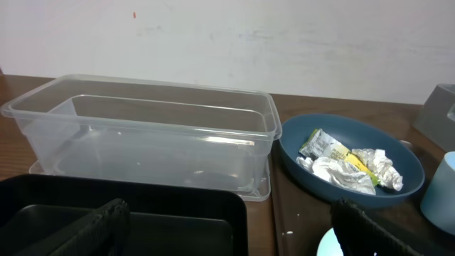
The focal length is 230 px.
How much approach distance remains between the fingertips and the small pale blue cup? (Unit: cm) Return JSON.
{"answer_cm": 14.4}
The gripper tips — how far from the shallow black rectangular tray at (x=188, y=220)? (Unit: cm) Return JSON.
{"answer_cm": 19.7}
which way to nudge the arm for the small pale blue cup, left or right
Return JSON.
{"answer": "right"}
